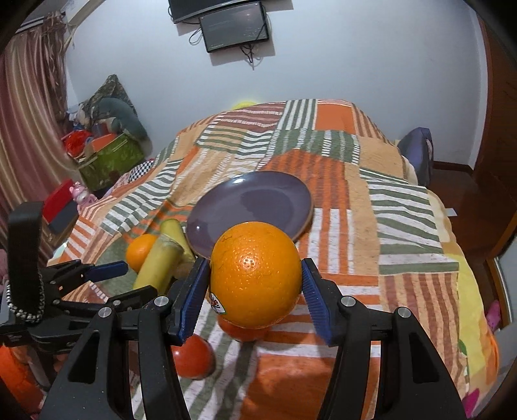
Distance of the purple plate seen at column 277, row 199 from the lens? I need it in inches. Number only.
12.0

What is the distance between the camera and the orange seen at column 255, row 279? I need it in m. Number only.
0.094

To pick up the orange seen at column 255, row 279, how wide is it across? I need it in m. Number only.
0.049

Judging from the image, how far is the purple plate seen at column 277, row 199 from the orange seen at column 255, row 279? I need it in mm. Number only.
222

